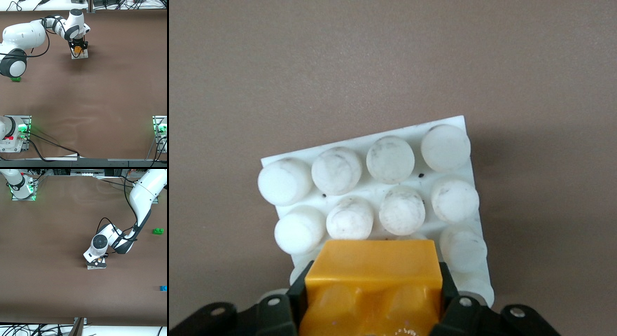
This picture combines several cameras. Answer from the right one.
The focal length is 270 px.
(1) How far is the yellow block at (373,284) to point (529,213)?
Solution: ~12.0 cm
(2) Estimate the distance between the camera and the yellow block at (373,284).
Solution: ~12.1 cm
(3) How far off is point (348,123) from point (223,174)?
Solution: ~9.1 cm
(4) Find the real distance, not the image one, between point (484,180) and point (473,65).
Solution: ~7.2 cm
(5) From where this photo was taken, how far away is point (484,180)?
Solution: ~17.8 cm
